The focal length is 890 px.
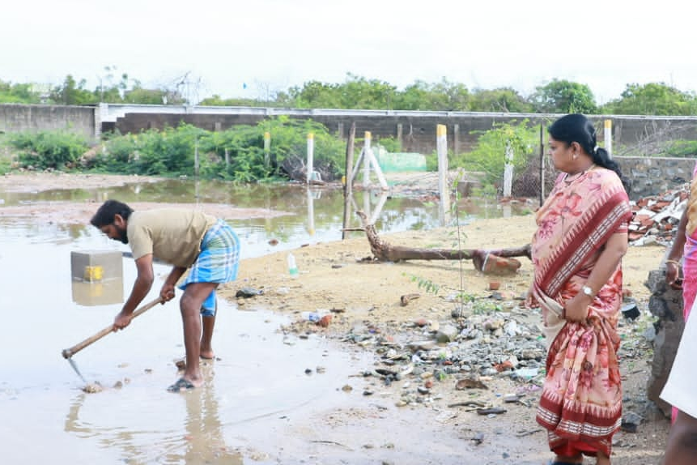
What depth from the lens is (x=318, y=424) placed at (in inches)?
216

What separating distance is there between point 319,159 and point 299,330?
20.7 m

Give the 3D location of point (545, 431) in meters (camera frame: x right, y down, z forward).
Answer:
(1.15, 1.16, 5.10)

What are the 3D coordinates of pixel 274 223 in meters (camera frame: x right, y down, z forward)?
(-1.45, -0.18, 17.59)

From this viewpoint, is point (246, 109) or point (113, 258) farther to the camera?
point (246, 109)

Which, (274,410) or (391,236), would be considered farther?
(391,236)

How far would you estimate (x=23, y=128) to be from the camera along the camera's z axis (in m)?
36.8

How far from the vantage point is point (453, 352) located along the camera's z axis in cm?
680

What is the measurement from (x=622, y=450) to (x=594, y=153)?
1685 millimetres

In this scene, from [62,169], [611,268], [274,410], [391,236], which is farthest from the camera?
[62,169]

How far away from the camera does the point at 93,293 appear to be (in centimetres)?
996

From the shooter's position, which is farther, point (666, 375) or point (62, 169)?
point (62, 169)

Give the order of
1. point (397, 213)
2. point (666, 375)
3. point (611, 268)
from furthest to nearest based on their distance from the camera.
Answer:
1. point (397, 213)
2. point (666, 375)
3. point (611, 268)

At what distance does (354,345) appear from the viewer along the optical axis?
745 cm

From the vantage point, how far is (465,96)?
4184 centimetres

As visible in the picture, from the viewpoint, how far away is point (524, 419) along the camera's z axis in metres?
5.28

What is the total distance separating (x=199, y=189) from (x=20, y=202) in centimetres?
599

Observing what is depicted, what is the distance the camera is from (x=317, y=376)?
657cm

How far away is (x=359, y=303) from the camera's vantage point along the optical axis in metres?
8.85

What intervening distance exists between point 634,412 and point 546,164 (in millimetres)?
16752

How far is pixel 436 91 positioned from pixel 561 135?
40.0 meters

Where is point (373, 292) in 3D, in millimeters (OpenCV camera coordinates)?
(265, 618, 9201)

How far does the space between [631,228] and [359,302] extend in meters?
5.44
